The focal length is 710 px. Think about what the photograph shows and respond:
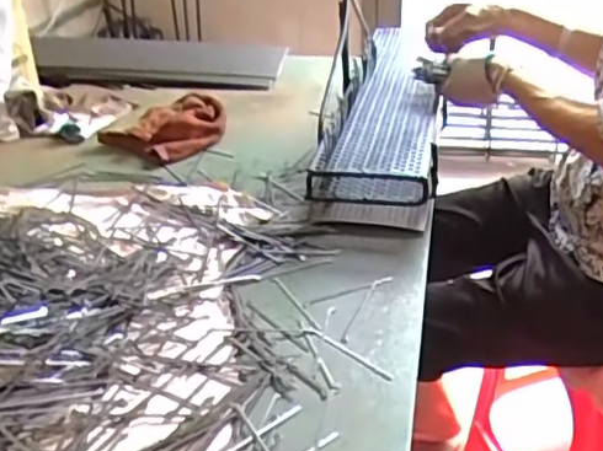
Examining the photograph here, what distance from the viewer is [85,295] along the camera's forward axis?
2.566 ft

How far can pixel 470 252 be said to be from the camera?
3.753 feet

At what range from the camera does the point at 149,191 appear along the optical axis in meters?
1.018

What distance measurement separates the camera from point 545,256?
93.4cm

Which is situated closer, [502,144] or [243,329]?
[243,329]

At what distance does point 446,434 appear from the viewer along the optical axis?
1381 millimetres

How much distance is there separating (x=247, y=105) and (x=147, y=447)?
0.901 meters

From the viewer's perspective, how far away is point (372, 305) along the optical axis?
2.550 ft

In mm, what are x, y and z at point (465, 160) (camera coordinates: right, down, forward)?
(609, -242, 2609)

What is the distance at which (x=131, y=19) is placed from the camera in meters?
2.257

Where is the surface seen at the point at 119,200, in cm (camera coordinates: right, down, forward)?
(-25.6, -3.5, 100.4)

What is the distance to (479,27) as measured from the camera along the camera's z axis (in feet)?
3.839

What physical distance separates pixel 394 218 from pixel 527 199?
0.279 metres

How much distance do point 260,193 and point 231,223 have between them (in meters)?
0.114

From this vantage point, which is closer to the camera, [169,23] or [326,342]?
[326,342]

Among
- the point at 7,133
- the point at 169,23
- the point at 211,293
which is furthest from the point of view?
the point at 169,23

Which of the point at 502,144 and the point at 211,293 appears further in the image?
the point at 502,144

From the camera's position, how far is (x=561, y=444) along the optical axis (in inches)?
53.23

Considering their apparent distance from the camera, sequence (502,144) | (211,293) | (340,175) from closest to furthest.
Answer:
(211,293), (340,175), (502,144)

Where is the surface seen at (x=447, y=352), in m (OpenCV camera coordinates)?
(0.193, 0.168, 0.930)

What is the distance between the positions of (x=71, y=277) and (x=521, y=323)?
551mm

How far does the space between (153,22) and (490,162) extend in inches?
51.47

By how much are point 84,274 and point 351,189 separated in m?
0.341
